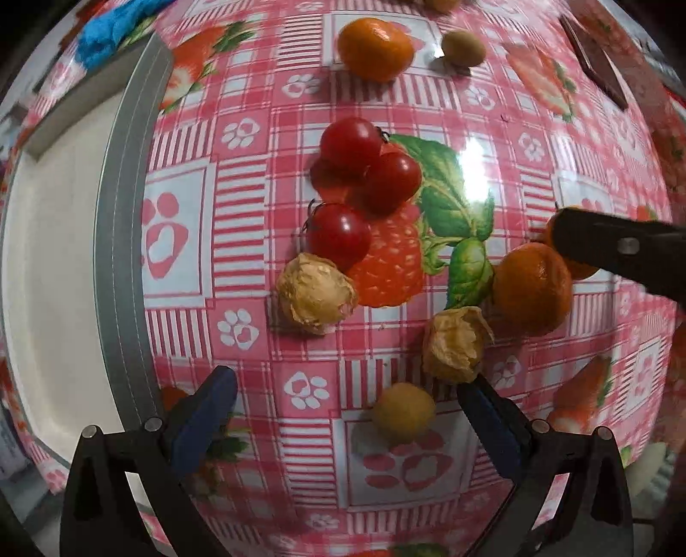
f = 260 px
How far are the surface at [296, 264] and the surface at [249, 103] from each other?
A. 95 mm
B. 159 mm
A. 95 mm

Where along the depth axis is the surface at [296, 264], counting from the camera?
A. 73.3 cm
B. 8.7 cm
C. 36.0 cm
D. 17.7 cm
B. 8.7 cm

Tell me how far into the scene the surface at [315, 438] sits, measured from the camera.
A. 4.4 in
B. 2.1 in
A. 4.4 in

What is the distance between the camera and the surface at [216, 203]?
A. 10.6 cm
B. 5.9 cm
A. 10.6 cm

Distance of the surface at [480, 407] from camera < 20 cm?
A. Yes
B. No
A. Yes

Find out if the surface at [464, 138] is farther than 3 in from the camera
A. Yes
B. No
A. Yes

